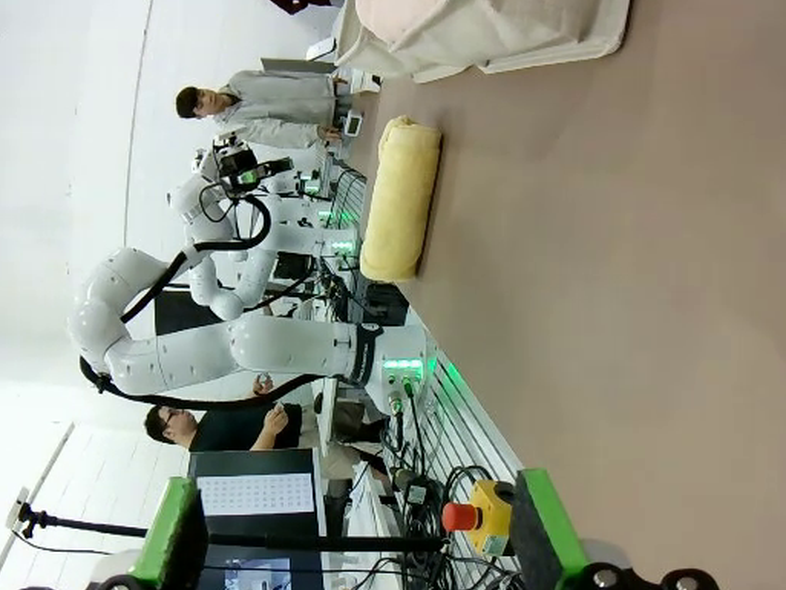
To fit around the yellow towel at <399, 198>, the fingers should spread 3 in.
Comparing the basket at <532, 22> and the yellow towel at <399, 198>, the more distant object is the yellow towel.
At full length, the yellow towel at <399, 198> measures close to 8 in.
